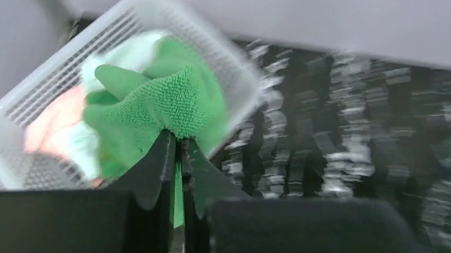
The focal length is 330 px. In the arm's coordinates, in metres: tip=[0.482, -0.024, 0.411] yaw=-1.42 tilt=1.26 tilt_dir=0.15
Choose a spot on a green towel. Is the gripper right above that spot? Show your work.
Green towel: pixel (178, 97)
Going straight down, the gripper lands at: (179, 140)
Offset right in the picture ≈ 0.000 m
Offset up in the picture ≈ 0.011 m
Picture right, in the arm's axes = (cos(yaw), sin(yaw)) = (cos(-1.42), sin(-1.42)) = (0.150, -0.989)
Picture up, in the arm's axes = (-sin(yaw), cos(yaw)) = (0.989, 0.150)
Move = offset right × picture right + offset up × picture up = 0.000 × (0.150, -0.989) + 0.011 × (0.989, 0.150) = (0.011, 0.002) m
New position = tip + move = (0.482, -0.024) + (0.011, 0.002) = (0.493, -0.022) m
Length of the move = √(0.011² + 0.002²) = 0.011 m
Lined up (within 0.02 m)? 0.011 < 0.02, so yes
